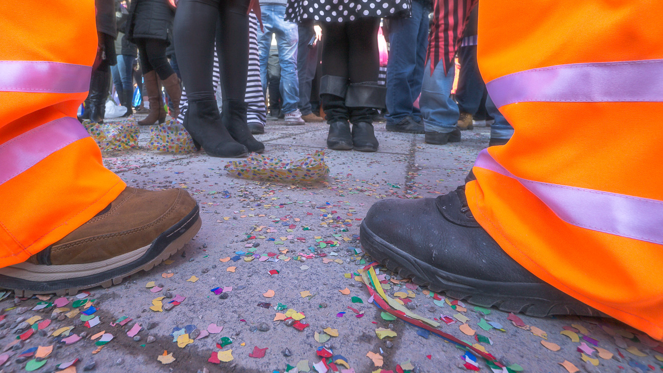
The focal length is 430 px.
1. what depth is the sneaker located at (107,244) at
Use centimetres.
42.2
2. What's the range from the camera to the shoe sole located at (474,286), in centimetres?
41.1
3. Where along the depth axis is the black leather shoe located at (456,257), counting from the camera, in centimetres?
42.4
